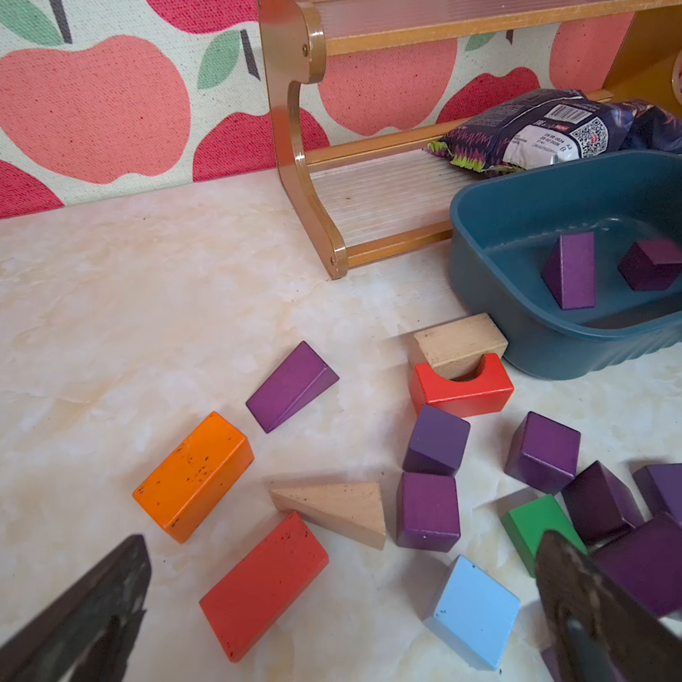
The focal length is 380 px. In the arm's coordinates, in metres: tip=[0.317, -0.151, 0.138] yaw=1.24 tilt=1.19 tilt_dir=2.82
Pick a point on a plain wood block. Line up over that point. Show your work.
Plain wood block: pixel (458, 342)
Spot straight below the gripper: (340, 619)
Error right in the picture ≈ 0.082 m
Error up in the picture ≈ 0.145 m
Picture right, in the arm's axes = (cos(yaw), sin(yaw)) = (cos(1.24), sin(1.24)) = (0.325, 0.946)
Picture up, in the arm's axes = (-sin(yaw), cos(yaw)) = (-0.946, 0.325)
Move = error right × picture right + error up × picture up = 0.082 × (0.325, 0.946) + 0.145 × (-0.946, 0.325) = (-0.111, 0.125) m
Goal = tip + move = (0.317, -0.151) + (-0.111, 0.125) = (0.206, -0.026) m
Distance to move = √((-0.111)² + 0.125²) = 0.167 m
Lined up to begin with (within 0.02 m)? 0.167 ≥ 0.02, so no
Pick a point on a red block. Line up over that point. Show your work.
Red block: pixel (265, 584)
Spot straight below the gripper: (340, 619)
Error right in the picture ≈ -0.037 m
Error up in the picture ≈ 0.012 m
Picture right, in the arm's axes = (cos(yaw), sin(yaw)) = (cos(1.24), sin(1.24)) = (0.325, 0.946)
Picture up, in the arm's axes = (-sin(yaw), cos(yaw)) = (-0.946, 0.325)
Move = error right × picture right + error up × picture up = -0.037 × (0.325, 0.946) + 0.012 × (-0.946, 0.325) = (-0.023, -0.031) m
Goal = tip + move = (0.317, -0.151) + (-0.023, -0.031) = (0.294, -0.182) m
Distance to move = √((-0.023)² + (-0.031)²) = 0.039 m
Lined up to begin with (within 0.02 m)? 0.039 ≥ 0.02, so no
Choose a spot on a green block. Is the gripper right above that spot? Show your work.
Green block: pixel (533, 523)
Spot straight below the gripper: (340, 619)
Error right in the picture ≈ 0.105 m
Error up in the picture ≈ 0.038 m
Picture right, in the arm's axes = (cos(yaw), sin(yaw)) = (cos(1.24), sin(1.24)) = (0.325, 0.946)
Picture up, in the arm's axes = (-sin(yaw), cos(yaw)) = (-0.946, 0.325)
Move = error right × picture right + error up × picture up = 0.105 × (0.325, 0.946) + 0.038 × (-0.946, 0.325) = (-0.002, 0.112) m
Goal = tip + move = (0.317, -0.151) + (-0.002, 0.112) = (0.315, -0.039) m
Distance to move = √((-0.002)² + 0.112²) = 0.112 m
Lined up (within 0.02 m)? 0.112 ≥ 0.02, so no
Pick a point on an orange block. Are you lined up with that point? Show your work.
Orange block: pixel (192, 475)
Spot straight below the gripper: (340, 619)
Error right in the picture ≈ -0.080 m
Error up in the picture ≈ 0.057 m
Picture right, in the arm's axes = (cos(yaw), sin(yaw)) = (cos(1.24), sin(1.24)) = (0.325, 0.946)
Picture up, in the arm's axes = (-sin(yaw), cos(yaw)) = (-0.946, 0.325)
Move = error right × picture right + error up × picture up = -0.080 × (0.325, 0.946) + 0.057 × (-0.946, 0.325) = (-0.080, -0.057) m
Goal = tip + move = (0.317, -0.151) + (-0.080, -0.057) = (0.237, -0.208) m
Distance to move = √((-0.080)² + (-0.057)²) = 0.098 m
Lined up (within 0.02 m)? 0.098 ≥ 0.02, so no
